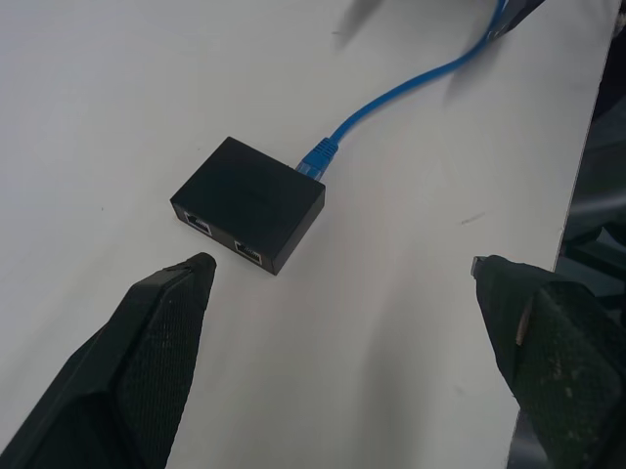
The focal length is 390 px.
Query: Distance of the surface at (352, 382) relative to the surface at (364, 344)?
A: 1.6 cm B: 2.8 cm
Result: A
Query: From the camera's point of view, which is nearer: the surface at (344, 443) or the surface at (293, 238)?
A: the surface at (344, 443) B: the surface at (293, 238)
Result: A
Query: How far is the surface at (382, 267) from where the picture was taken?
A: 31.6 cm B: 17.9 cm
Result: B
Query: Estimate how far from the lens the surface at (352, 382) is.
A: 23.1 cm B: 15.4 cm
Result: B
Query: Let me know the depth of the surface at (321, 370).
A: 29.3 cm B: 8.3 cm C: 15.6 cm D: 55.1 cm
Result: C
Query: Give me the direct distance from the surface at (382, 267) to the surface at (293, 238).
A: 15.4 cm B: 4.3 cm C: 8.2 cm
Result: B
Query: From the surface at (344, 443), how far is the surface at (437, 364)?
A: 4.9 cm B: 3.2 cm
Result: A
